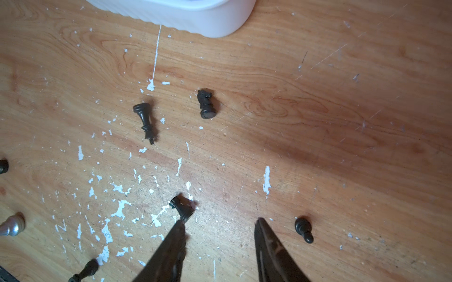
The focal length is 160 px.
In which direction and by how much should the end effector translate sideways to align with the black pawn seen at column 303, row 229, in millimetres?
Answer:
The side-to-side move that centers the gripper on the black pawn seen at column 303, row 229 is 79 mm right.
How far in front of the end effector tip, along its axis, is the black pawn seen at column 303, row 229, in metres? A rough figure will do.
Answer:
The along-axis distance from the fingertips to the black pawn seen at column 303, row 229 works out to 0.04 m.
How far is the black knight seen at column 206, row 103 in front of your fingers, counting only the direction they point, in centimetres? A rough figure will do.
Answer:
Along the gripper's pointing direction, the black knight seen at column 206, row 103 lies ahead of the fingertips by 11 cm.
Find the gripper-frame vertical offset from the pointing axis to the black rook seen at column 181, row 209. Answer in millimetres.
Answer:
The up/down offset of the black rook seen at column 181, row 209 from the tool axis, in the end effector's frame, is 63 mm down.
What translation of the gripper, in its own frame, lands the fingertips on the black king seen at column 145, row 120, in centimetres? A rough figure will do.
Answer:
The fingertips will meet the black king seen at column 145, row 120 after a gripper-frame move of 9 cm left, 2 cm up and 11 cm forward.
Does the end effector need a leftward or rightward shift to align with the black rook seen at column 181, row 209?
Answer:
From the hand's current position, the black rook seen at column 181, row 209 is to the left.
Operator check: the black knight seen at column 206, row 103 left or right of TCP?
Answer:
Relative to the end effector, the black knight seen at column 206, row 103 falls on the left.
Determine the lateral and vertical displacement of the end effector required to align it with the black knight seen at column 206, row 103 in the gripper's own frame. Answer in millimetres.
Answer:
To center the black knight seen at column 206, row 103 on the tool axis, the gripper moves 17 mm left and 41 mm up.
